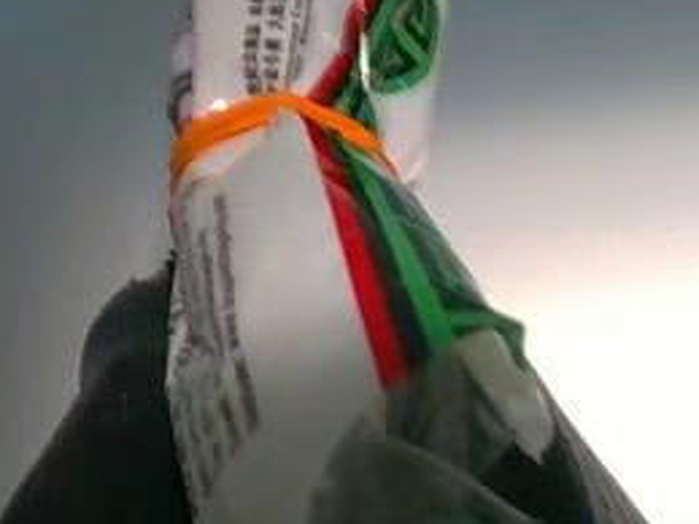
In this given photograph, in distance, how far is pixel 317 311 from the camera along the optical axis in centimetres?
6.4

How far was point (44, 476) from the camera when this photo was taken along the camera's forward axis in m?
0.067

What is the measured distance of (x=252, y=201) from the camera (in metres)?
0.072

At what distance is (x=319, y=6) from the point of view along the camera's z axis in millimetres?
93

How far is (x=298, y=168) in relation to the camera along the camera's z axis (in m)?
0.074

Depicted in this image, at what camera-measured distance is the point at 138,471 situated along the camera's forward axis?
6.4cm

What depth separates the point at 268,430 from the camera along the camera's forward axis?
61 millimetres

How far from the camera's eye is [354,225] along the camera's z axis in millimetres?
69
